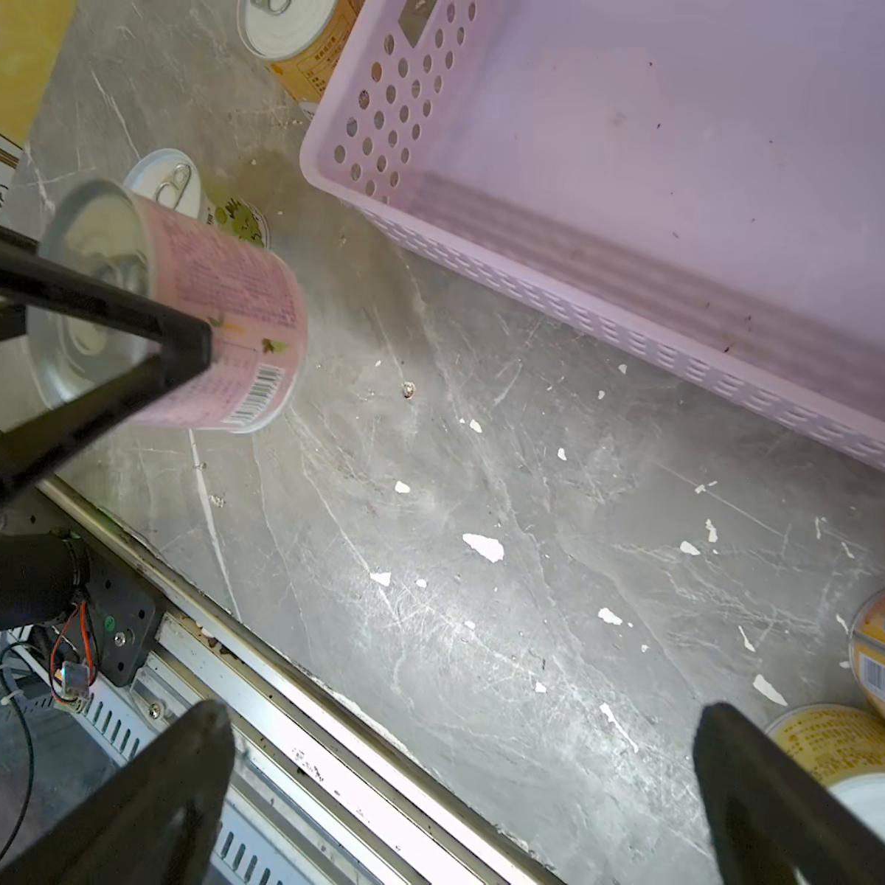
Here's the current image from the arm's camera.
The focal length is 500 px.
Would a 9.2 inches advance of the TCP along its approach vector fall short of the pink can near (116, 237)? Return a boolean.
Answer:
False
What's the horizontal offset of the pink can near (116, 237) from the tool tip in this view? Measure in inches. Roughly is fine.
Answer:
Left by 4 inches
